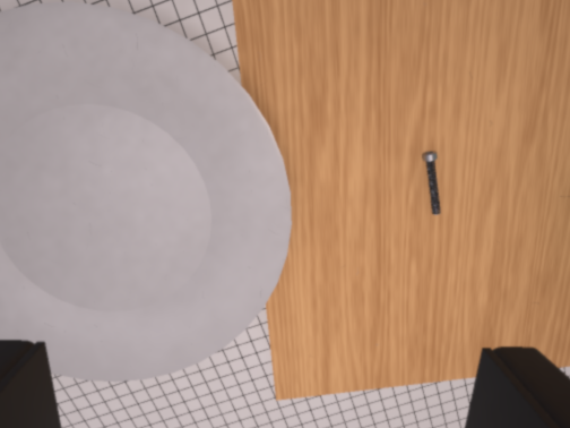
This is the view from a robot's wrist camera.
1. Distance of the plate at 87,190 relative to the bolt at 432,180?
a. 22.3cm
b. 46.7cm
a
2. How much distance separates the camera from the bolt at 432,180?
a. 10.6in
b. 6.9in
a
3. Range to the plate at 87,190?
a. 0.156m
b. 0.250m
b
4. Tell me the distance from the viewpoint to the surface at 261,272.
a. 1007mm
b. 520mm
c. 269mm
c
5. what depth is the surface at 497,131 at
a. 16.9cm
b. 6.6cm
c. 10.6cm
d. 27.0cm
d
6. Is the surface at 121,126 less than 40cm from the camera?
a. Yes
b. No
a
